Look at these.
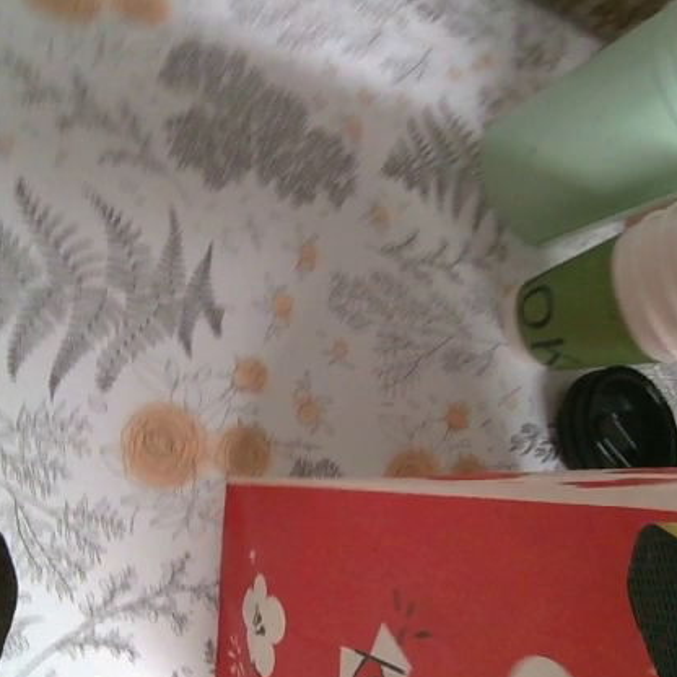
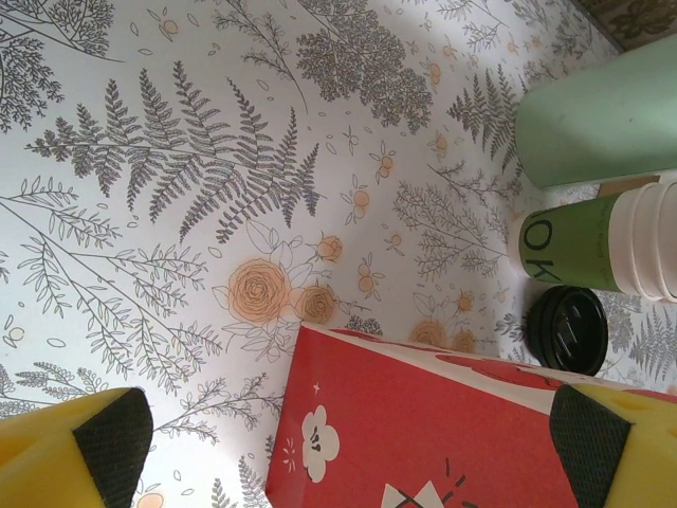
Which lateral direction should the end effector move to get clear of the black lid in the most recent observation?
Left
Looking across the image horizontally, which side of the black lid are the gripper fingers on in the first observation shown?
Left
